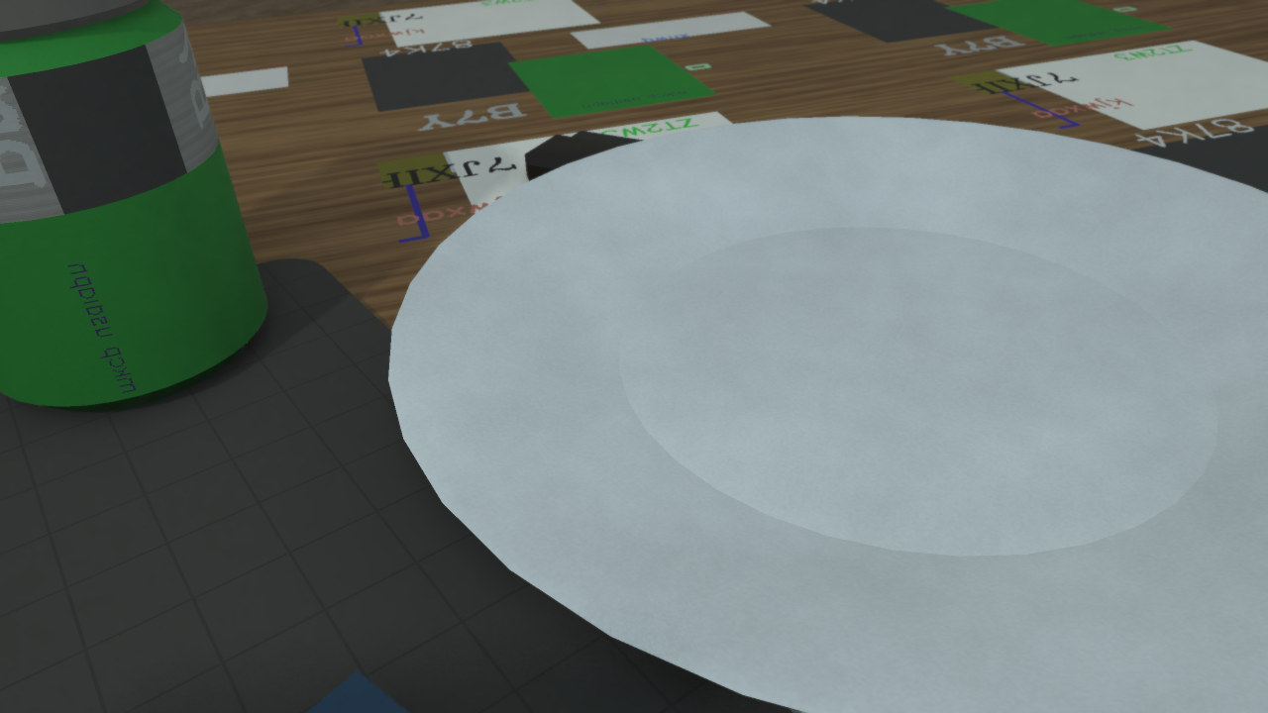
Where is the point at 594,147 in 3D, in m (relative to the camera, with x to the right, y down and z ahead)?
(-0.014, -0.073, 0.314)

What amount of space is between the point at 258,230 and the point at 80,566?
0.484ft

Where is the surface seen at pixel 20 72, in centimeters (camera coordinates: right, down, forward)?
(-10.9, -5.1, 16.1)

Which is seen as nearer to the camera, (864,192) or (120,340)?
(120,340)

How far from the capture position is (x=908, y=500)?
17.0 centimetres

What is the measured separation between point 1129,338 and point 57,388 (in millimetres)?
242

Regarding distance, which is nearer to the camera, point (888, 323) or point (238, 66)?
point (888, 323)

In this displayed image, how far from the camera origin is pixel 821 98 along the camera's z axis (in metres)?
0.377

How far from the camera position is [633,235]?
0.834ft

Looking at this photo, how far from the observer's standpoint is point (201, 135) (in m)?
0.195

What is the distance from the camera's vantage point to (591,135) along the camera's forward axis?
0.329 metres

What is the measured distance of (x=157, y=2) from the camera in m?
0.189

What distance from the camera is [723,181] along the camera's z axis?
0.276m

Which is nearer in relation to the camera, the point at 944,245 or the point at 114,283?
the point at 114,283

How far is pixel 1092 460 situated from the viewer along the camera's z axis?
177 mm

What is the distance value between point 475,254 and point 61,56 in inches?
3.75

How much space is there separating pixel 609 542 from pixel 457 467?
31mm
